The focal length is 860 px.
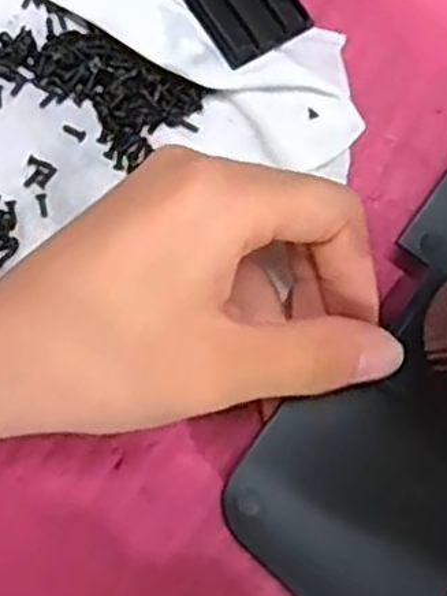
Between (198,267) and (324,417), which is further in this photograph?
(324,417)

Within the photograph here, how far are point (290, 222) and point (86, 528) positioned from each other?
119mm

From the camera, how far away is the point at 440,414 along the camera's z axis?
0.872 ft

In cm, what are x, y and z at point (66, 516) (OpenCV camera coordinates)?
(-4.9, 6.7, 27.8)

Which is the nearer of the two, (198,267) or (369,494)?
(198,267)

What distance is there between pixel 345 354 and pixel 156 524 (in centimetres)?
8.6

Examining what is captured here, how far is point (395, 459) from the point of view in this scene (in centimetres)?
26.6

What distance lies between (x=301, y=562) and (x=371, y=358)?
0.064 metres

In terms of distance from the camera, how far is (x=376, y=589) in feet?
0.863

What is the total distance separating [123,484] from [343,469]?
0.069m

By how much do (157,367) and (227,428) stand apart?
0.072 metres

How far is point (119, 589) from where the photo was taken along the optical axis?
0.276m

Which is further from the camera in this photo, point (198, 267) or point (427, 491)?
point (427, 491)

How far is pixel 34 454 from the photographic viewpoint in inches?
11.04

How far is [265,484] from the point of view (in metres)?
0.262

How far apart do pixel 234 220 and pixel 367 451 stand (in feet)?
0.295

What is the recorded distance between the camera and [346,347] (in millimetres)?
239

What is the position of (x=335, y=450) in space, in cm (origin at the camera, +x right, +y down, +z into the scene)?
(3.3, 4.4, 26.6)

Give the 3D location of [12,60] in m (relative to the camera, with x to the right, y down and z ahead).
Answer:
(-0.073, -0.082, 0.287)

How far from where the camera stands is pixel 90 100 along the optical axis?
0.285 meters

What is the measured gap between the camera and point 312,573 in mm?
263
